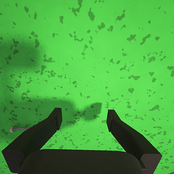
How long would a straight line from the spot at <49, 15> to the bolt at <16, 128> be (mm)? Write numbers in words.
one hundred ninety-nine millimetres
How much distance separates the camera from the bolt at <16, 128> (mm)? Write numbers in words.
one hundred sixty-four millimetres
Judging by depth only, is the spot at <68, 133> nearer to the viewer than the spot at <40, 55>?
no
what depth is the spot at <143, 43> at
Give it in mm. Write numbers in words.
one hundred ten millimetres
